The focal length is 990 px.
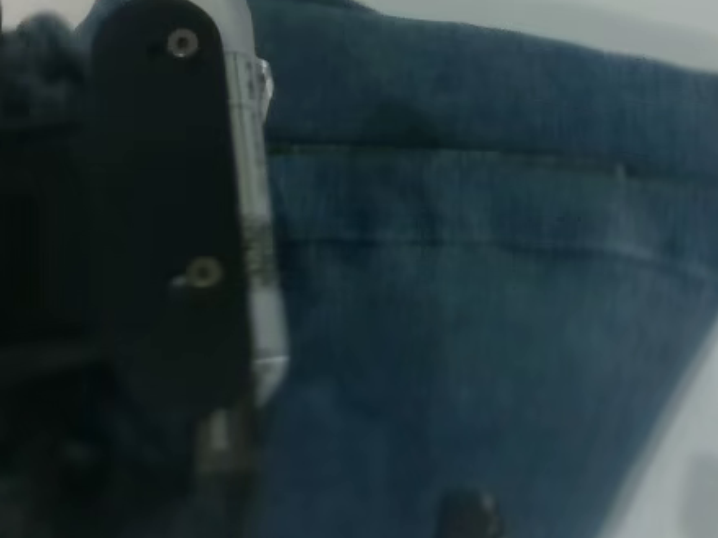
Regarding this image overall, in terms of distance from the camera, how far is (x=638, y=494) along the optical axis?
254 mm

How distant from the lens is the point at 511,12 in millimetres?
302

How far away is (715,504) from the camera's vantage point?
0.247m

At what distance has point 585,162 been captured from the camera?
262 mm

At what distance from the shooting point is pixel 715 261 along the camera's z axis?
0.255 m

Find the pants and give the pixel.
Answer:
[526,300]

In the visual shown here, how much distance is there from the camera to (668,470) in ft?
0.830

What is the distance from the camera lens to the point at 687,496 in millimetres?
250
